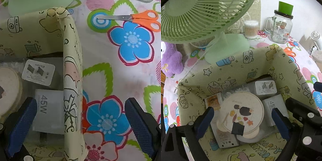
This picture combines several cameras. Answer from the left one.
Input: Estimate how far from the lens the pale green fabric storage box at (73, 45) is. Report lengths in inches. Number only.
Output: 4.5
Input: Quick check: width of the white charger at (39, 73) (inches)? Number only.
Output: 1.0
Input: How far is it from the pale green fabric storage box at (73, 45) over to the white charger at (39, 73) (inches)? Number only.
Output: 2.5
